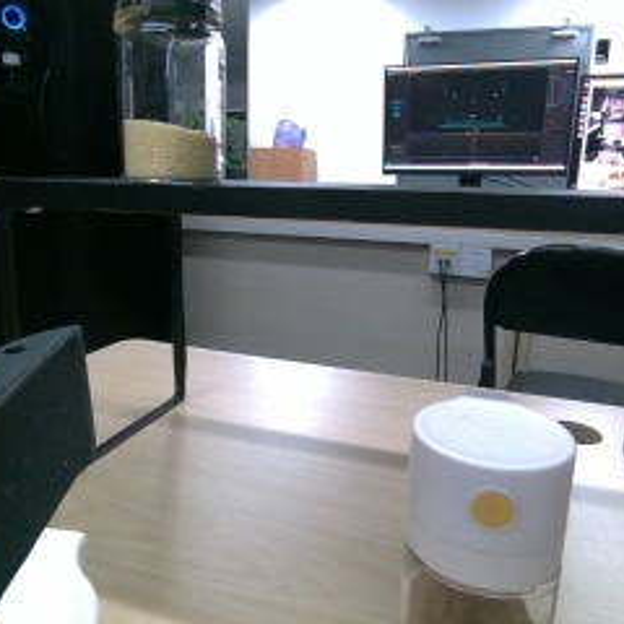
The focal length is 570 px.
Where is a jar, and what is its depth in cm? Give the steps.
Position in the image: (167, 32)
Edge pixels: (120, 91), (224, 91)
Apparent span = 224 − 120 = 104 px
True span ≈ 5.5 cm
Distance from the camera = focal length × true span / apparent span = 570 × 5.5 / 104 = 30.1 cm
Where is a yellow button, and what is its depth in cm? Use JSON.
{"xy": [492, 505], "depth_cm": 18.9}
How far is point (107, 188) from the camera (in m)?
0.31
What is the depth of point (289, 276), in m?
1.78
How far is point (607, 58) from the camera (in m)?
3.96
